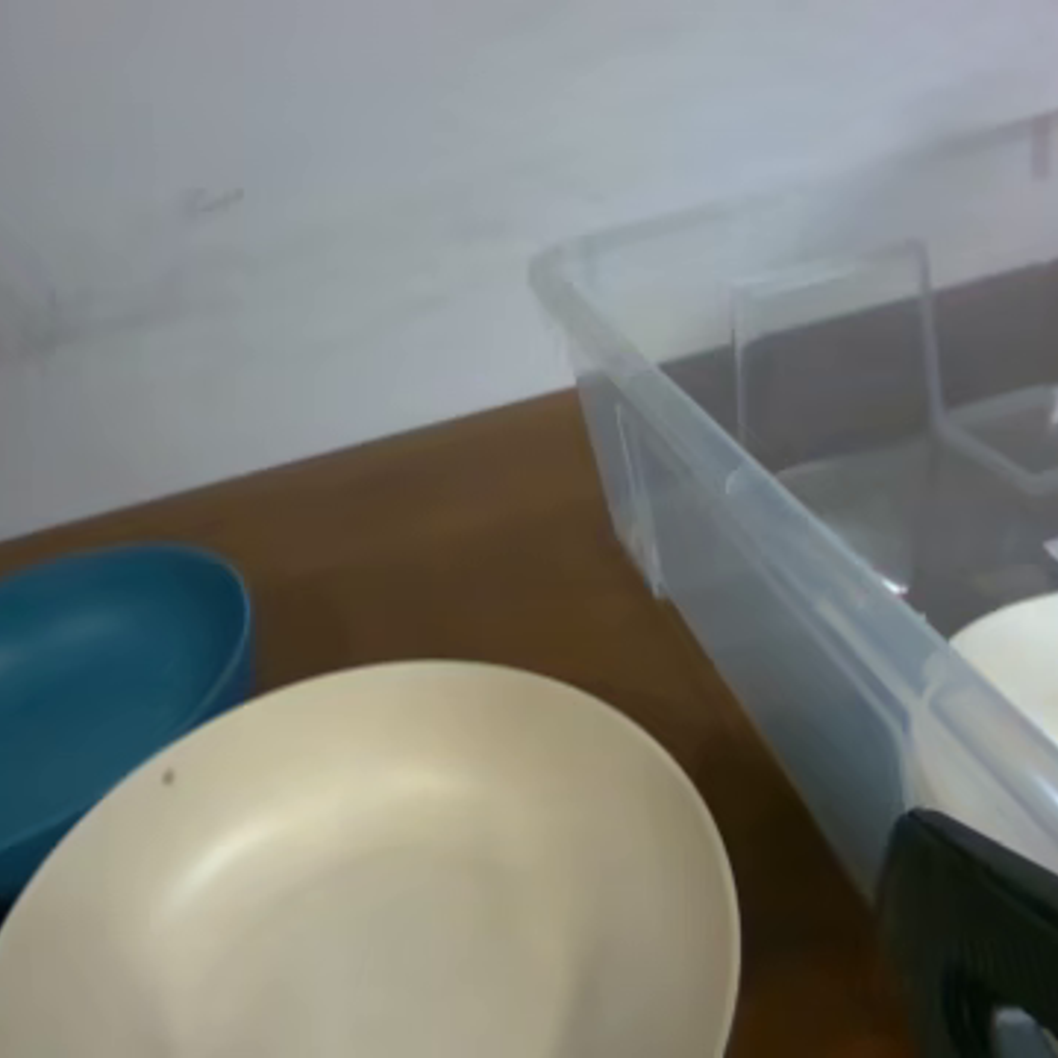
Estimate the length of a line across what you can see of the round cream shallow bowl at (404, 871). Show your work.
Physical size ~ 19.5 cm
Opposite edges: (48, 859), (724, 859)
Size in the image = 724 - 48 = 676 px
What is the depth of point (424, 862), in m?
0.316
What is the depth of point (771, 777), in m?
0.317
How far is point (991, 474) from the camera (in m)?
0.432
